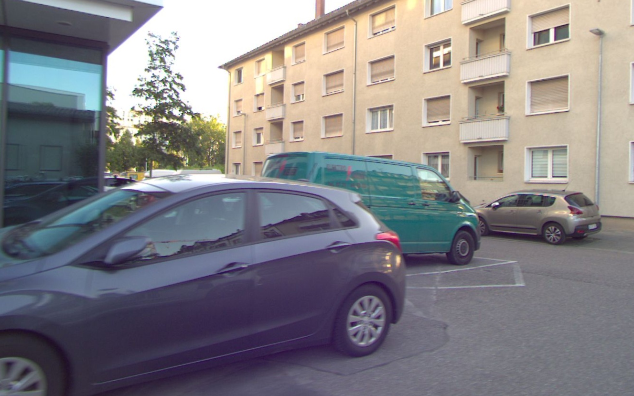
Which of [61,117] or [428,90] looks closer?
[61,117]

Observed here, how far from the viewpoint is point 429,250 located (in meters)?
9.03

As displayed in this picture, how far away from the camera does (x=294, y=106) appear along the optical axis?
1353 inches

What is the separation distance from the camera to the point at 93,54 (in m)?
7.18

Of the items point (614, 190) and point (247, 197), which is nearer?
point (247, 197)

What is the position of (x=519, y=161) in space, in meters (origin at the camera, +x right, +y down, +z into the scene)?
(8.72, -1.52, 20.64)

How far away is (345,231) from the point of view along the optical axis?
398cm

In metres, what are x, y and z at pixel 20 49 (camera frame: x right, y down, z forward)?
(-4.09, -1.97, 6.25)

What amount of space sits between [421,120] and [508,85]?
5.05 meters

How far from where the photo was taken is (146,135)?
23150mm

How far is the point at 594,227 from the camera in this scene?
15.2 m

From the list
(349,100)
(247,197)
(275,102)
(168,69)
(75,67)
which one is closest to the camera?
(247,197)

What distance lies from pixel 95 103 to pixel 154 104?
53.5 ft

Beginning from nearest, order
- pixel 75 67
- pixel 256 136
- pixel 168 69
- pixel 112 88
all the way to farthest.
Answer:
pixel 75 67 < pixel 168 69 < pixel 112 88 < pixel 256 136

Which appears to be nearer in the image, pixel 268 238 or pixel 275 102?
pixel 268 238

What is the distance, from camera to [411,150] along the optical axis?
25.4 metres

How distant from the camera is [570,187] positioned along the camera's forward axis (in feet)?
62.1

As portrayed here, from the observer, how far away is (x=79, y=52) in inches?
279

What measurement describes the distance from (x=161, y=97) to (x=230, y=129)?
21088mm

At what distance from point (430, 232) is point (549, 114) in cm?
1352

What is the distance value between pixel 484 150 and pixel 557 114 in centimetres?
441

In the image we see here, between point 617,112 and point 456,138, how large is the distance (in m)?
6.98

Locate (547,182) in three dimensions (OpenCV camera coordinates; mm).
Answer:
(9434, -625, 19659)
